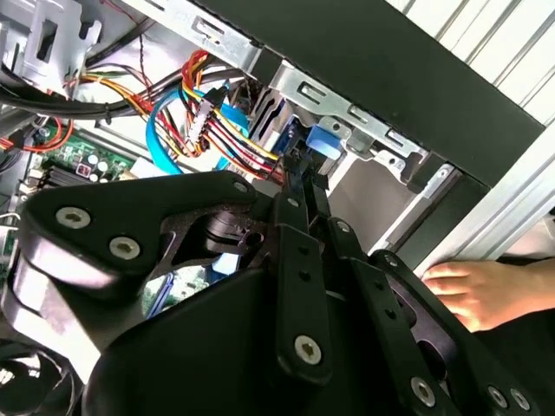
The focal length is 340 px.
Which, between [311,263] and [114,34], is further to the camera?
[114,34]

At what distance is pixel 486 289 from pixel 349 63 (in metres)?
0.404

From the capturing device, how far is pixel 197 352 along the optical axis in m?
0.062

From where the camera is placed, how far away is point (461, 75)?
0.139 metres

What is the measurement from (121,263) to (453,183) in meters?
0.155

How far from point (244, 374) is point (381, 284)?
0.048 m

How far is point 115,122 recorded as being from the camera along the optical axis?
0.299m

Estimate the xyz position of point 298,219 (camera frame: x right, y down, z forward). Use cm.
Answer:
(0.7, 0.4, 11.3)

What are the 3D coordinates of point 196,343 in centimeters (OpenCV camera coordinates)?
(-1.5, 2.6, 6.4)

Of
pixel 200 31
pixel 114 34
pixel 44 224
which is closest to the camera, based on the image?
pixel 44 224

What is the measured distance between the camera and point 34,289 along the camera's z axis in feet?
0.227

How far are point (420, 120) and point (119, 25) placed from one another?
0.242 m

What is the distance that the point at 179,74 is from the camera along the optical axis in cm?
22.8

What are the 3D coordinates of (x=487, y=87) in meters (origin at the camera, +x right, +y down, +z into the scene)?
(0.089, -0.050, 0.142)

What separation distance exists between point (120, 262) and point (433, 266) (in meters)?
0.434

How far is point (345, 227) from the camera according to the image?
127 millimetres

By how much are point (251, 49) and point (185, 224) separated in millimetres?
78

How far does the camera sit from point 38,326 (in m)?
0.074

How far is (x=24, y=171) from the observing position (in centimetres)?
30.6

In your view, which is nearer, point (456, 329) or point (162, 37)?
point (456, 329)

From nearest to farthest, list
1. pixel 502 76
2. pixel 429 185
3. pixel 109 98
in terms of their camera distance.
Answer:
1. pixel 429 185
2. pixel 109 98
3. pixel 502 76

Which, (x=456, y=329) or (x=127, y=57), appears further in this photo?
(x=127, y=57)

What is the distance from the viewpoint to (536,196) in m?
0.386
